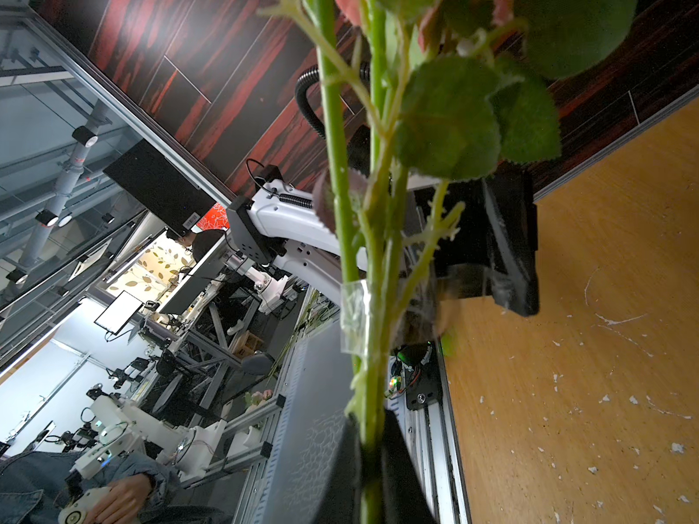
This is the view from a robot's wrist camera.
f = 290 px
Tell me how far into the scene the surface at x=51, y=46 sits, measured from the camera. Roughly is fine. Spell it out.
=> Sixty-six centimetres.
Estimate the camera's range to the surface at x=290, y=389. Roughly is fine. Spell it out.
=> Eighty-nine centimetres.
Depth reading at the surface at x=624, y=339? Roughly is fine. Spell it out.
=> Thirty-six centimetres.
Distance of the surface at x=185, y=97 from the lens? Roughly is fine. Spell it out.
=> Sixty-eight centimetres.
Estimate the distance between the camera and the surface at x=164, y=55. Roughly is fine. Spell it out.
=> Sixty-four centimetres.
